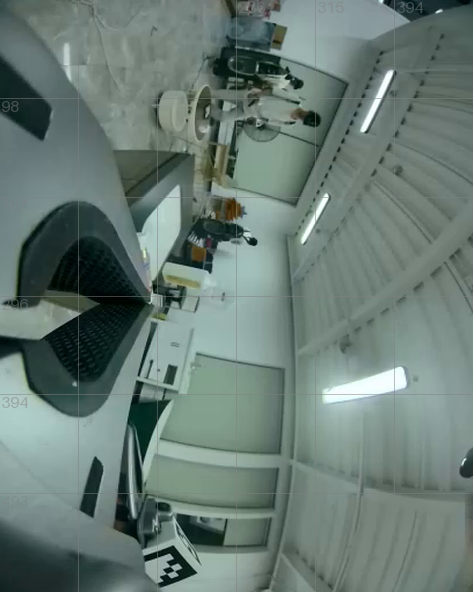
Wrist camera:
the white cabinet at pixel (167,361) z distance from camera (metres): 2.5
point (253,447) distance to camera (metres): 2.5
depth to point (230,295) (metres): 3.8
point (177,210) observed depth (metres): 0.8
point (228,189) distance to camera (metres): 4.7
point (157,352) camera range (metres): 2.5
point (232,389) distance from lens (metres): 3.0
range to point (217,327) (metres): 3.5
